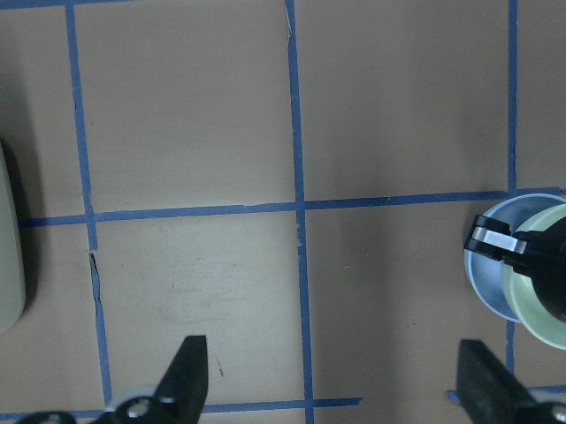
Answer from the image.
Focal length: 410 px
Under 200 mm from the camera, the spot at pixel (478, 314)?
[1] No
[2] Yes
[1] No
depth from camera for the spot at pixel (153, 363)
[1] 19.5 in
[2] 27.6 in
[1] 19.5 in
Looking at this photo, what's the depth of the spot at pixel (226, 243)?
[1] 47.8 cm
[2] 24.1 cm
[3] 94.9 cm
[1] 47.8 cm
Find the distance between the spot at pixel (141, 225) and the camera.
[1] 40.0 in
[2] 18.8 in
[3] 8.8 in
[2] 18.8 in
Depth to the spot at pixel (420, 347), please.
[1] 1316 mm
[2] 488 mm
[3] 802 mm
[2] 488 mm
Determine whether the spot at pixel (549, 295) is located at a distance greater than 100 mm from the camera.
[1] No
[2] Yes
[2] Yes
